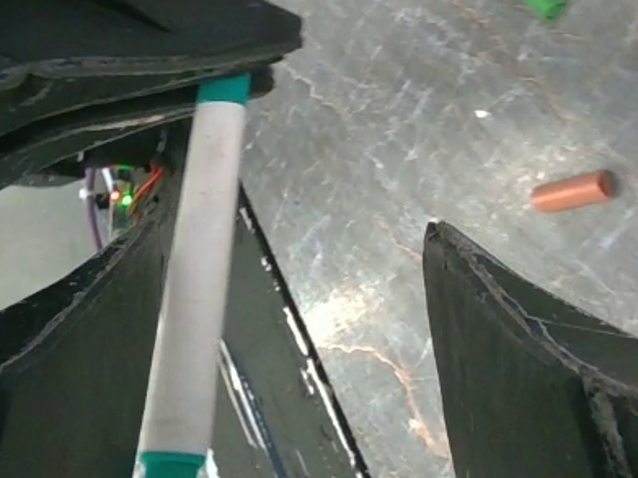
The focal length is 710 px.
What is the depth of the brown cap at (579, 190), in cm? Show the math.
True size ≈ 3.4 cm
Endpoints: (533, 202), (613, 182)
Size in pixels = √((613 − 533)² + (202 − 182)²) = 82 px
Depth = focal length × true size / size in pixels = 710 × 3.4 / 82 = 29.4 cm
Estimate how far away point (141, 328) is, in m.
0.126
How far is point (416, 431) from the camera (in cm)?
35.9
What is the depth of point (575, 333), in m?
0.088
